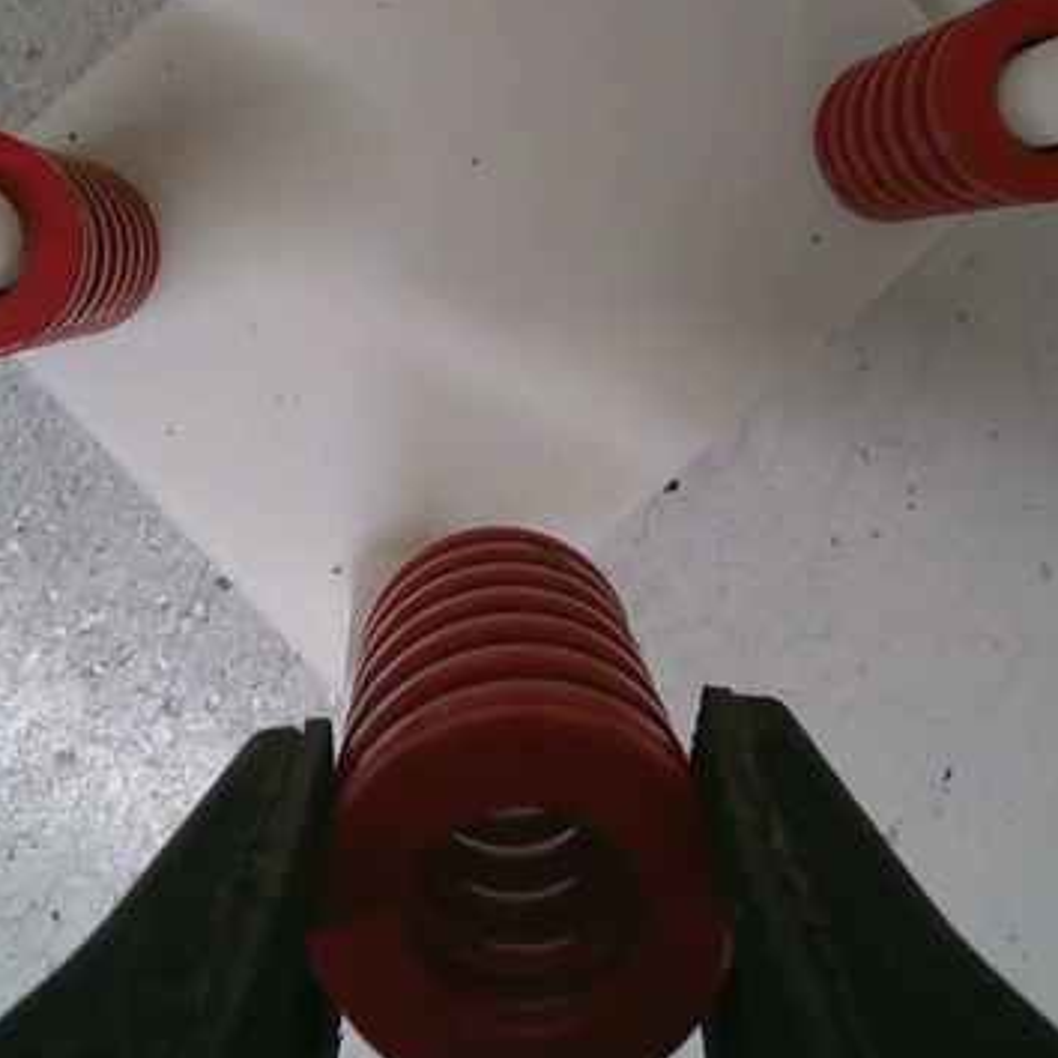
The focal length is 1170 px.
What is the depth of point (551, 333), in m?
0.218
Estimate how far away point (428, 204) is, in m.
0.213
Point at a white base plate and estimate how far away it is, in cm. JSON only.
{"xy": [467, 147], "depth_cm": 21.4}
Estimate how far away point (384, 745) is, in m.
0.083
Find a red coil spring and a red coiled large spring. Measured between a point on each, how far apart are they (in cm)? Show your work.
Red coil spring: at (919, 144), depth ≈ 17.1 cm
Red coiled large spring: at (527, 930), depth ≈ 9.1 cm
Offset in the image plane ≈ 9.8 cm
Depth offset = 17.1 - 9.1 = 8.0 cm
Total distance = √(offset in the image plane² + depth offset²) = √(9.8² + 8.0²) = 12.7 cm
